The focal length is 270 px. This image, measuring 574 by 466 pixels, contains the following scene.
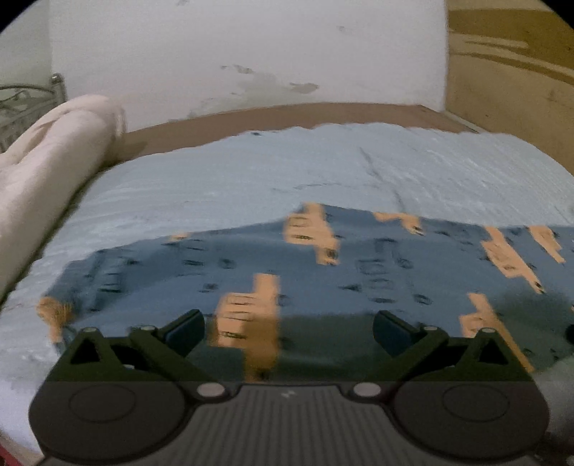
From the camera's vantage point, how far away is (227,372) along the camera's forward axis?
0.13 metres

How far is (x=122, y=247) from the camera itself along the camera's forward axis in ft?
0.72

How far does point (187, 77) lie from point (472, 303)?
145.3 centimetres

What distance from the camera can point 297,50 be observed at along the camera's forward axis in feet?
3.38

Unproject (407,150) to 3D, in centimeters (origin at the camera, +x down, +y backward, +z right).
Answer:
(-17.5, -42.0, 20.8)

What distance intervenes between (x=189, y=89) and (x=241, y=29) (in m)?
0.41

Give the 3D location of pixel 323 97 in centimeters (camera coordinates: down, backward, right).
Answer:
(-76.5, -119.0, 16.7)

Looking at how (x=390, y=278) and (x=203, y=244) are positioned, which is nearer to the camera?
(x=390, y=278)

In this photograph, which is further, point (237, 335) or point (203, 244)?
point (203, 244)

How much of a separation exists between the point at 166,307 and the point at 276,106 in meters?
1.22

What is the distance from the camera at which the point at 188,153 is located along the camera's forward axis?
51.2 centimetres

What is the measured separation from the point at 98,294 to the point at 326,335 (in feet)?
0.62

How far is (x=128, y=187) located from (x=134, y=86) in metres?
1.14

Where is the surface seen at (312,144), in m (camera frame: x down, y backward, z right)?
(-0.196, -0.474, 0.040)

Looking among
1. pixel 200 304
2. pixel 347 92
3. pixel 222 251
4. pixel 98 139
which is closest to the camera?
pixel 200 304

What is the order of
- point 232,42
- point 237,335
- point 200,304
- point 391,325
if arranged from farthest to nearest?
1. point 232,42
2. point 200,304
3. point 237,335
4. point 391,325

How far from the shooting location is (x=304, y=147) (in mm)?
462

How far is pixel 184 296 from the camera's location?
7.51 inches

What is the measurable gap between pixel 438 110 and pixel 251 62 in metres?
1.04

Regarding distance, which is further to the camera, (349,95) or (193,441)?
(349,95)

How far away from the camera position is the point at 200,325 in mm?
130

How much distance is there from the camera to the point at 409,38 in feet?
3.11

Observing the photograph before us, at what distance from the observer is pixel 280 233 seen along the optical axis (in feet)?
0.77
